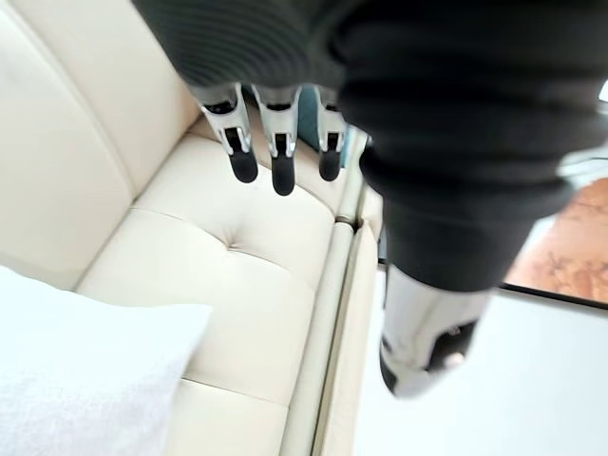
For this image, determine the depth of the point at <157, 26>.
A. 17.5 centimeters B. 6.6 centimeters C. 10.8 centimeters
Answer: B.
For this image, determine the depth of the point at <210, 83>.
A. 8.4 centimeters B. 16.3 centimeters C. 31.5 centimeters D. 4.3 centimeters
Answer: A.
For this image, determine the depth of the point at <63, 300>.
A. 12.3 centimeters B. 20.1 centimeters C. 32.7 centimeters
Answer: C.
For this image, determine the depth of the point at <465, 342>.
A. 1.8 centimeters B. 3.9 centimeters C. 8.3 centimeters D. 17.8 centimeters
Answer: C.
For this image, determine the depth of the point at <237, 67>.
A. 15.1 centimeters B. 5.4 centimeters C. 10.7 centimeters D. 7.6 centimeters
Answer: D.
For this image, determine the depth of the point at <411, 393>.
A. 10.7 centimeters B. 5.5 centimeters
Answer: A.
